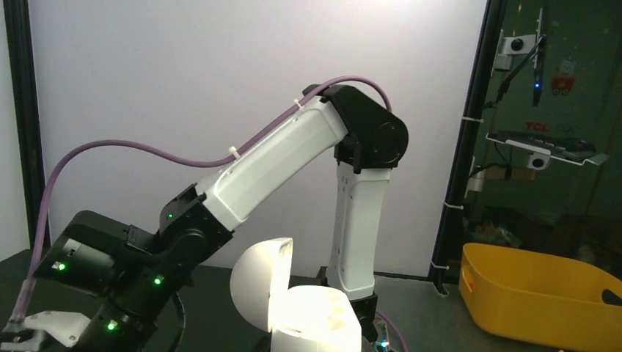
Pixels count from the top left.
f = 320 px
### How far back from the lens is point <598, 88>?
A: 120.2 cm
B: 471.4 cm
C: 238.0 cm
C

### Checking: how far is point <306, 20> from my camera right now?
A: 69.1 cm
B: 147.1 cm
A

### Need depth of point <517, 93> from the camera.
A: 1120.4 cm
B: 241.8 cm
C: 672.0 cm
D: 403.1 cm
B

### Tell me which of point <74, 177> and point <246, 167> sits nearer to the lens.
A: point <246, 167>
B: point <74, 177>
A

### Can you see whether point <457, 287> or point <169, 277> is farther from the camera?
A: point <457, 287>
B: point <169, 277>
A

